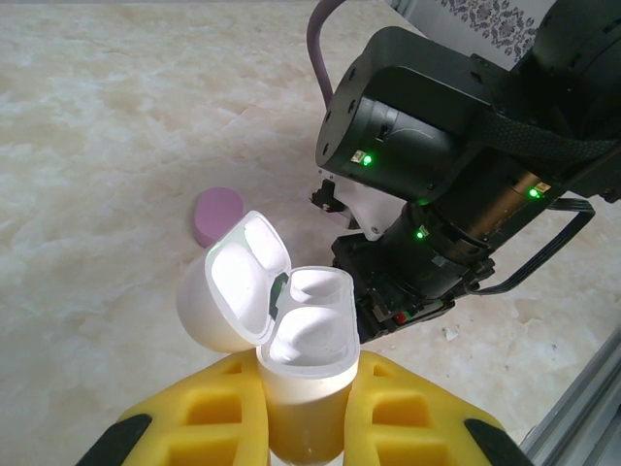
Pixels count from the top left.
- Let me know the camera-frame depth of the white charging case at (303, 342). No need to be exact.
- 8 cm or so.
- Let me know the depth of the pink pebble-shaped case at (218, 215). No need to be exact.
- 34 cm or so.
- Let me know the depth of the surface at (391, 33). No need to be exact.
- 17 cm or so.
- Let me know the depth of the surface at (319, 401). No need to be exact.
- 7 cm or so.
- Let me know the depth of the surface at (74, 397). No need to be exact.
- 25 cm or so.
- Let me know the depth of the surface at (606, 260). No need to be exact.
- 49 cm or so.
